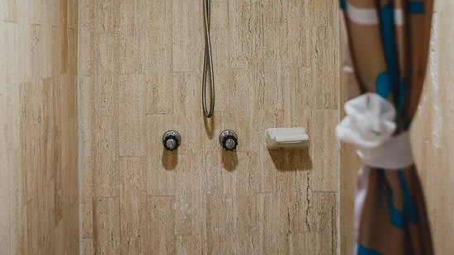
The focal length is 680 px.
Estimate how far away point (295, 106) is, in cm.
257.8
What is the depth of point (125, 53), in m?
2.58
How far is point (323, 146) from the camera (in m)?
2.58
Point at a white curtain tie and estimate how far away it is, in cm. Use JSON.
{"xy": [375, 133], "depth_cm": 133.1}
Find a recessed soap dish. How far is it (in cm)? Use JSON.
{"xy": [286, 138], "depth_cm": 248.3}
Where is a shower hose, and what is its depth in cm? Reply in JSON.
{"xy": [206, 28], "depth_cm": 252.4}
